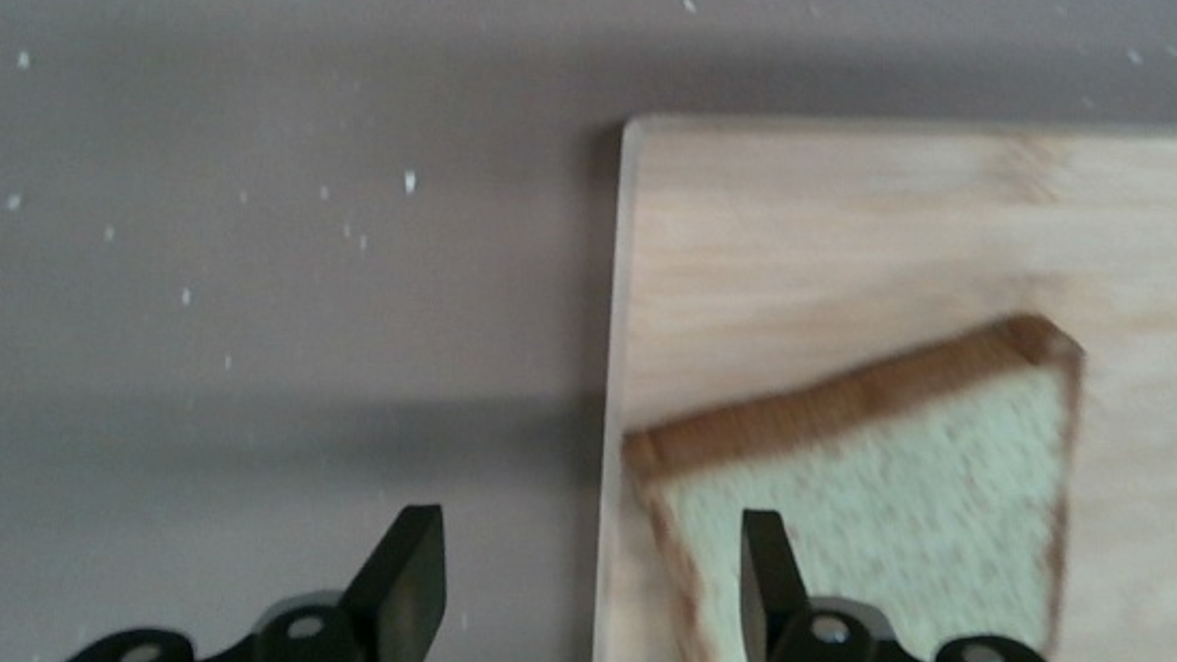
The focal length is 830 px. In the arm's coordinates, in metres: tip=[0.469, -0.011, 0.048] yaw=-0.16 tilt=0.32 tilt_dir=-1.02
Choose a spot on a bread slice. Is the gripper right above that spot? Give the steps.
Bread slice: at (911, 471)
Spot straight below the gripper: (562, 410)
Error right in the picture: about 0.083 m
Error up in the picture: about -0.012 m
Picture right, in the arm's axes = (cos(yaw), sin(yaw)) = (cos(-0.16), sin(-0.16)) = (0.987, -0.159)
Picture up, in the arm's axes = (-sin(yaw), cos(yaw)) = (0.159, 0.987)
Move = error right * picture right + error up * picture up = 0.083 * (0.987, -0.159) + (-0.012) * (0.159, 0.987) = (0.080, -0.025) m
Target = tip + move = (0.469, -0.011) + (0.080, -0.025) = (0.549, -0.036) m
Distance to move = sqrt(0.080^2 + (-0.025)^2) = 0.084 m
Lined up (within 0.02 m)? 0.084 >= 0.02, so no
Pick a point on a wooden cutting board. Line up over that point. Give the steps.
Wooden cutting board: at (791, 250)
Spot straight below the gripper: (562, 410)
Error right in the picture: about 0.054 m
Error up in the picture: about 0.045 m
Picture right, in the arm's axes = (cos(yaw), sin(yaw)) = (cos(-0.16), sin(-0.16)) = (0.987, -0.159)
Picture up, in the arm's axes = (-sin(yaw), cos(yaw)) = (0.159, 0.987)
Move = error right * picture right + error up * picture up = 0.054 * (0.987, -0.159) + 0.045 * (0.159, 0.987) = (0.060, 0.036) m
Target = tip + move = (0.469, -0.011) + (0.060, 0.036) = (0.529, 0.025) m
Distance to move = sqrt(0.060^2 + 0.036^2) = 0.070 m
Lined up before the move (within 0.02 m)? 0.070 >= 0.02, so no
